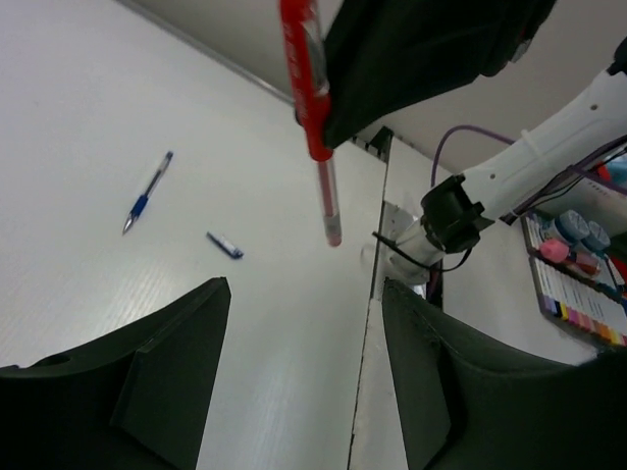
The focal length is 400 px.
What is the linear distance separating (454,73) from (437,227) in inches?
15.00

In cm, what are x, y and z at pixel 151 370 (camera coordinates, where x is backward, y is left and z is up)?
(-8.5, 3.4, -2.9)

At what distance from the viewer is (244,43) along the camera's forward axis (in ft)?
2.482

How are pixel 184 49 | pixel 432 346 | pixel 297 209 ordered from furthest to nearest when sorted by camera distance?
pixel 184 49 > pixel 297 209 > pixel 432 346

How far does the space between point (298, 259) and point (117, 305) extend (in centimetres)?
22.6

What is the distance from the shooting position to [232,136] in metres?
0.605

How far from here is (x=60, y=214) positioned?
417 mm

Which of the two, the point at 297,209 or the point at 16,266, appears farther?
the point at 297,209

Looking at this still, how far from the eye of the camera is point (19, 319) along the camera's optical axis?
0.350m

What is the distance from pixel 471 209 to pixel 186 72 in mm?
478

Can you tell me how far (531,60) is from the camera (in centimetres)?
67.2

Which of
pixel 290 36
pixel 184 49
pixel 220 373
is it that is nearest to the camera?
pixel 290 36

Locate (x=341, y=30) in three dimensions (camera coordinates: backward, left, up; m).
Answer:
(-0.134, -0.009, 0.069)

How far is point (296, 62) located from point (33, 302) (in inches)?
14.44

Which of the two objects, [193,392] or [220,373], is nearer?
[193,392]

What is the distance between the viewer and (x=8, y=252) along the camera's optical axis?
1.227 ft

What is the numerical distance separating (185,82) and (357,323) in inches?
17.59

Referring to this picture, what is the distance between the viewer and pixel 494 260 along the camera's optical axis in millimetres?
756

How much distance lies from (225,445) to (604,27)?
0.784 meters

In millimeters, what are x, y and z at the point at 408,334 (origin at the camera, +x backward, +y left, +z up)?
(-106, -25, -27)

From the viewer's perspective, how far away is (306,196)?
61.1 centimetres

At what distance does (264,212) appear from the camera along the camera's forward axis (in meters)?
0.552
